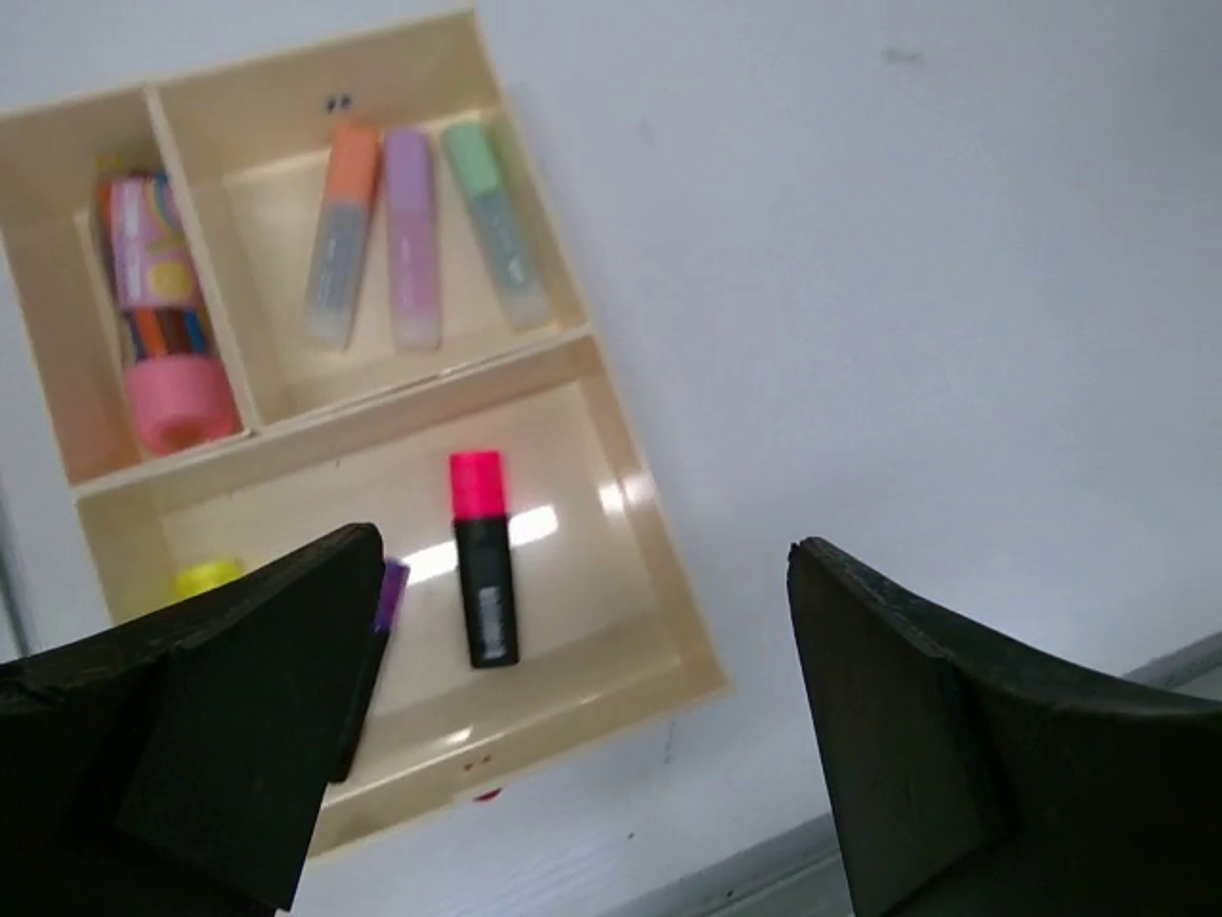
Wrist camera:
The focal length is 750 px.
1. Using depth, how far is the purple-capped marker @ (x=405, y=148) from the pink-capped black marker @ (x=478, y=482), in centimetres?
18.1 centimetres.
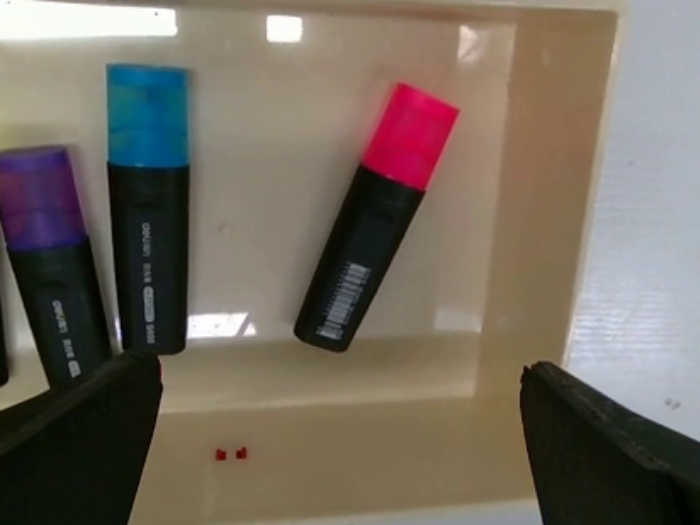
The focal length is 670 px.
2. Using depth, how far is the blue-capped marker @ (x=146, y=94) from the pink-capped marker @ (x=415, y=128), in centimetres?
9.1 centimetres.
